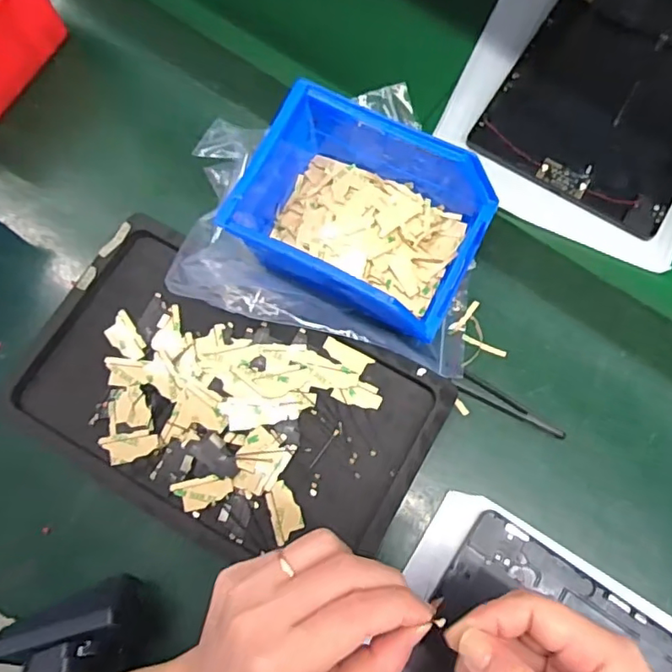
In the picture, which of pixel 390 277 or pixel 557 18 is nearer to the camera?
pixel 390 277

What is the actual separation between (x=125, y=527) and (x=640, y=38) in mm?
541

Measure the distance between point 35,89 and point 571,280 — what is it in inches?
17.08

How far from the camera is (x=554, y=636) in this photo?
0.219 m

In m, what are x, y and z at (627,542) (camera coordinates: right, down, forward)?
(0.183, 0.130, 0.328)

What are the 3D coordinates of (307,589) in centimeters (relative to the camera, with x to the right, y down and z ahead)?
(-1.2, 10.6, 22.8)

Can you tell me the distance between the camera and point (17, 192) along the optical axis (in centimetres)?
44.2

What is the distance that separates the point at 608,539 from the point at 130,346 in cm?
32.9

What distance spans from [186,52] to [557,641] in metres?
0.473

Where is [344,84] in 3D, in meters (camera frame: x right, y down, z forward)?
(0.009, -0.210, 0.473)

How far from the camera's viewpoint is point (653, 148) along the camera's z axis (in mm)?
415

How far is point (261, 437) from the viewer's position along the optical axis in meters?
0.340

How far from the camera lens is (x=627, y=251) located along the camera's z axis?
0.392 metres

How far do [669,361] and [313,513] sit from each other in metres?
0.255

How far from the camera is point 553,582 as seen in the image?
1.041ft

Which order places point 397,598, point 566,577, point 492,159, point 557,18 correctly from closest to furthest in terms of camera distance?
point 397,598, point 566,577, point 492,159, point 557,18

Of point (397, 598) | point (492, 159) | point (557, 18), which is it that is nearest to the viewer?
point (397, 598)

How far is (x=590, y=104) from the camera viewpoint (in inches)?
16.98

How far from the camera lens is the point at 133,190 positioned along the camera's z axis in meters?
0.440

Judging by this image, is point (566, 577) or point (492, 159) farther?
point (492, 159)

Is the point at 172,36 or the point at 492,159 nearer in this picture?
the point at 492,159

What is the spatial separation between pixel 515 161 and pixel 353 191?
13.6 cm

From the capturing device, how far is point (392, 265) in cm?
35.9
